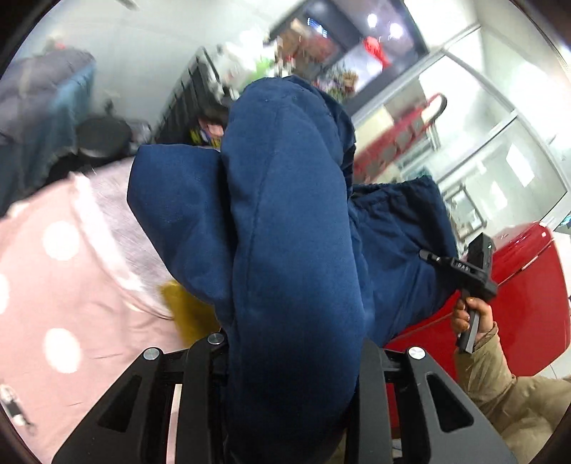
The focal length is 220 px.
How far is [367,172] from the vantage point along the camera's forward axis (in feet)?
7.223

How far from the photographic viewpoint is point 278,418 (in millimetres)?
53

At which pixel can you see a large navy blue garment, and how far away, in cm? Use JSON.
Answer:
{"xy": [293, 250], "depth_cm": 6.7}

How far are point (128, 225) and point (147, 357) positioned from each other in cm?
38.0

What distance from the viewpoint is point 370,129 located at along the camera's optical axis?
167.7 cm

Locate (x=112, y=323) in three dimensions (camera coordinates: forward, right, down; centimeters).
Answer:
(25.1, -28.1, 13.4)

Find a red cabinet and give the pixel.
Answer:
[528,293]

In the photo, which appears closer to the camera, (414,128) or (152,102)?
(152,102)

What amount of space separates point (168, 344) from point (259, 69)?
901 millimetres

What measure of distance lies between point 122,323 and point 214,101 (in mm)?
663

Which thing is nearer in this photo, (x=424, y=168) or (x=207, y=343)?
(x=207, y=343)

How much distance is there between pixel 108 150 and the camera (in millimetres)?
631

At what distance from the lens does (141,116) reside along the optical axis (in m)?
0.916

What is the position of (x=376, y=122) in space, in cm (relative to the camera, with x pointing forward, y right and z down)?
(162.0, 81.7, -105.1)

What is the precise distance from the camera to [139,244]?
34.3 centimetres

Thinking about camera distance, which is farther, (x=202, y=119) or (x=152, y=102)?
(x=152, y=102)

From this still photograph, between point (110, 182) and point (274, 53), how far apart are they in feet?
2.472

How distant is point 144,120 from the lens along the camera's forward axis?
0.945 meters

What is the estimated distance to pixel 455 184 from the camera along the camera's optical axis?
2298 millimetres
